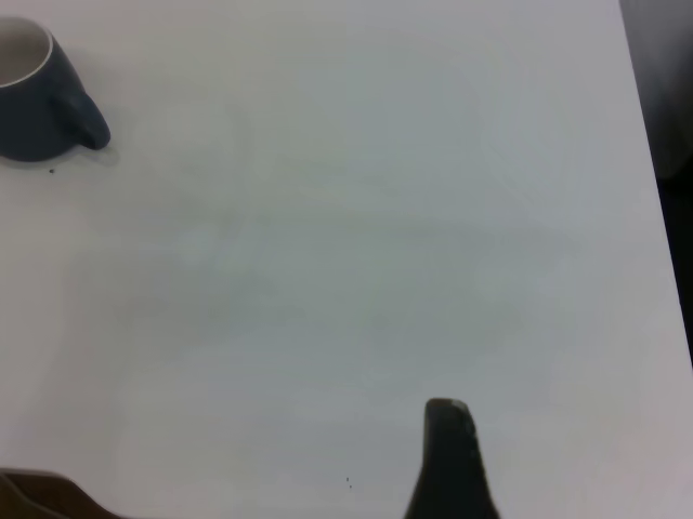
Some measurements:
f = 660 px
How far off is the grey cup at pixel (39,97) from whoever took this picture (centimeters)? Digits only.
50.0
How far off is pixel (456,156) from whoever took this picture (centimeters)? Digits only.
57.1
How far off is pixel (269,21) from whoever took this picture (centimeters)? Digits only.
63.8
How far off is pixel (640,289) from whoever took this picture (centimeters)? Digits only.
51.6
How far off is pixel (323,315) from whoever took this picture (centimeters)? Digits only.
49.8
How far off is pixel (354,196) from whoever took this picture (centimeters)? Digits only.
54.8
